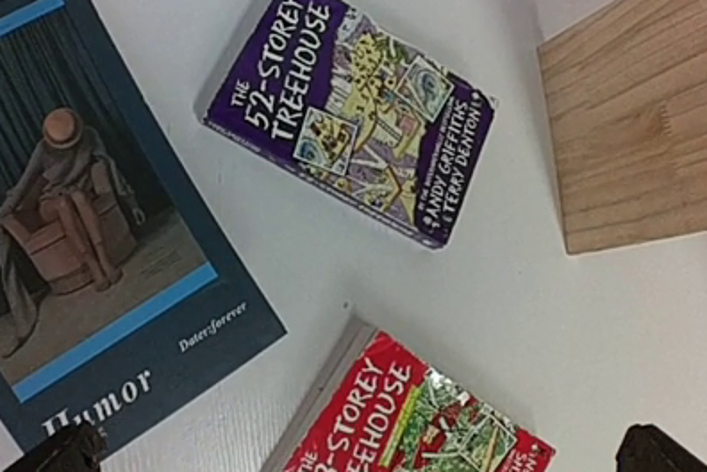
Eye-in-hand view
**Which side of the purple Treehouse book near x=327, y=95, left or right as the camera sees it, would you poke so that it slides farther from the blue Humor book near x=91, y=295?**
Left.

**Turn the image a quarter turn anticlockwise: which of the blue Humor book near x=91, y=295 or the purple Treehouse book near x=327, y=95 is then nearer the left-hand edge?**
The purple Treehouse book.

**Suppose the camera were aimed squarely at the blue Humor book near x=91, y=295. Which way, left or right, should it pan to center the purple Treehouse book near x=327, y=95?**
Right.

